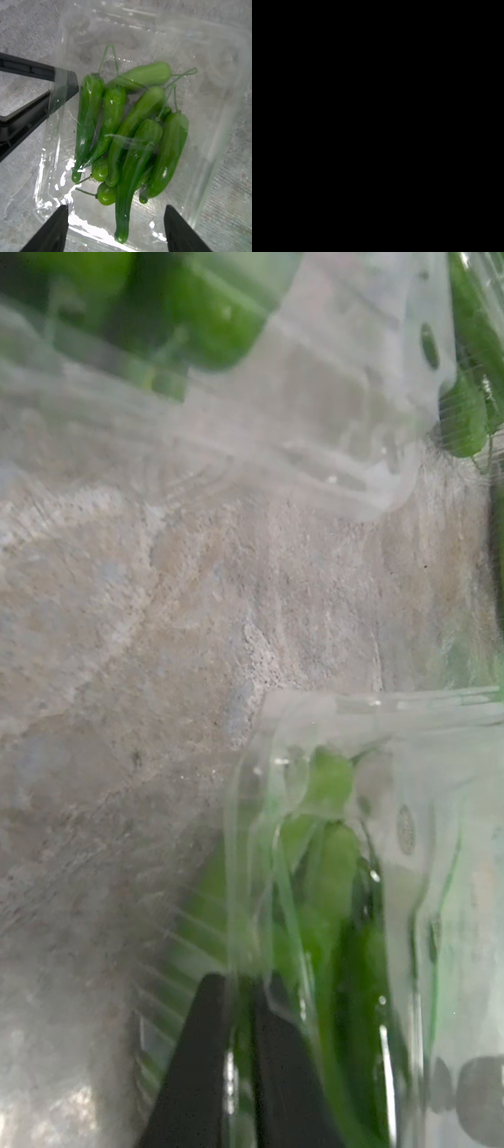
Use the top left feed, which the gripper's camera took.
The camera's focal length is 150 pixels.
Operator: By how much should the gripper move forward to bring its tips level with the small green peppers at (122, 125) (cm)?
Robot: 5.9 centimeters
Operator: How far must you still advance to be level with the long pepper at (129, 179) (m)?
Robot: 0.035 meters
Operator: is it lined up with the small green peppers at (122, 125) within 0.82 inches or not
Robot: nope
